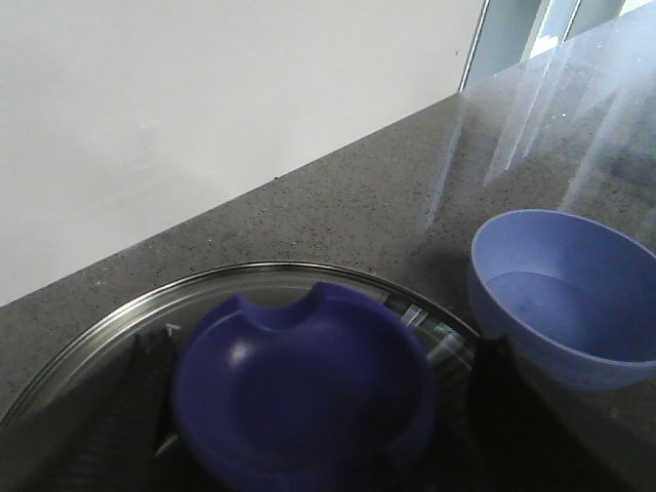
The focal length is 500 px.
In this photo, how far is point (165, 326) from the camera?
0.18m

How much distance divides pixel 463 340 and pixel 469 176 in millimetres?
385

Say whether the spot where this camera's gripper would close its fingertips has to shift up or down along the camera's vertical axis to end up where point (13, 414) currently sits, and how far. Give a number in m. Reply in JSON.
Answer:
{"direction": "down", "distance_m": 0.023}

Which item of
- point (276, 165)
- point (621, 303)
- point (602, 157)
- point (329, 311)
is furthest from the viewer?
point (602, 157)

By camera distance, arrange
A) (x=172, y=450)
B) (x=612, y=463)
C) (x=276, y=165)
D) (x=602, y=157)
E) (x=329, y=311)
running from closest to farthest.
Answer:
(x=612, y=463)
(x=172, y=450)
(x=329, y=311)
(x=276, y=165)
(x=602, y=157)

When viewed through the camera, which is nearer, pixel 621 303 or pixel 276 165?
pixel 621 303

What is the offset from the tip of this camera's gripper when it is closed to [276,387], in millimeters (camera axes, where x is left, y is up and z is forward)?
(12, -6, 7)

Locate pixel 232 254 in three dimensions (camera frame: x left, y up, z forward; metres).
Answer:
(0.079, -0.024, 0.412)

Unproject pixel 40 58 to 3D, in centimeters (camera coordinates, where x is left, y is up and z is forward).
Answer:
(16.4, 9.5, 29.0)

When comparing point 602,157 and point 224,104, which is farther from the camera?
point 602,157

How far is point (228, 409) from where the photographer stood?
11.6cm

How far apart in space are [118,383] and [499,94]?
71.9cm

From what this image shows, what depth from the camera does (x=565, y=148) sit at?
62.1cm

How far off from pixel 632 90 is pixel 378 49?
0.49m

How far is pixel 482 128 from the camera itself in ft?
2.07

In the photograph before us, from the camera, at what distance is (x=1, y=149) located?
29.8 centimetres

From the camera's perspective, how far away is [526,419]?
89 millimetres

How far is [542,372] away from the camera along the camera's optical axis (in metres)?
0.10

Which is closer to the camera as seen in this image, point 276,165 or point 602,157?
point 276,165

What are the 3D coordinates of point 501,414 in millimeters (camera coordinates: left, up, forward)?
(-33, -37, 99)

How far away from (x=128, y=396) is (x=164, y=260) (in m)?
0.33

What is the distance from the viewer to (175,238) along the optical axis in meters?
0.42

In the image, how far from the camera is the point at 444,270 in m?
0.43

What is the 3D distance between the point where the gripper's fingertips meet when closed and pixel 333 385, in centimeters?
1.0

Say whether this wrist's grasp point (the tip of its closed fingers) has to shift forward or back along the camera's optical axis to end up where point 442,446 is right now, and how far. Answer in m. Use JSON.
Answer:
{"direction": "forward", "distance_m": 0.022}

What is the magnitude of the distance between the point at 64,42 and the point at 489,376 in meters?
0.30

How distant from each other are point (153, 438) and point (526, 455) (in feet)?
0.23
